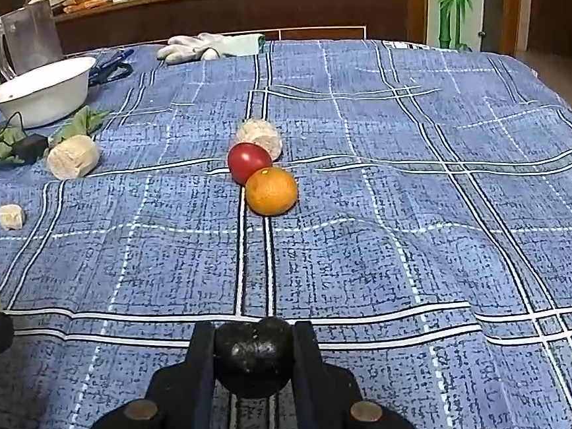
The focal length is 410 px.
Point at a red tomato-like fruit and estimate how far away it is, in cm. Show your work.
Position in the image: (245, 159)
Opposite edges: (229, 171), (262, 148)
Size in the image = sqrt((262 - 229)^2 + (171 - 148)^2) = 40 px
True size: about 2.7 cm
Depth = focal length * true size / size in the image = 410 * 2.7 / 40 = 27.7 cm
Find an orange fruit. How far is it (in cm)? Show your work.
Position in the image: (271, 189)
Opposite edges: (246, 197), (296, 185)
Size in the image = sqrt((296 - 246)^2 + (197 - 185)^2) = 51 px
True size: about 3.1 cm
Depth = focal length * true size / size in the image = 410 * 3.1 / 51 = 24.9 cm
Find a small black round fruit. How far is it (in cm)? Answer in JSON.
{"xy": [253, 352], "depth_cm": 10.7}
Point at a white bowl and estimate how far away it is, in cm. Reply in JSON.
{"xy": [43, 94], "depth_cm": 39.4}
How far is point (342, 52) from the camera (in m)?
0.49
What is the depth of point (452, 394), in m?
0.14
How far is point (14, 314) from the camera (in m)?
0.20
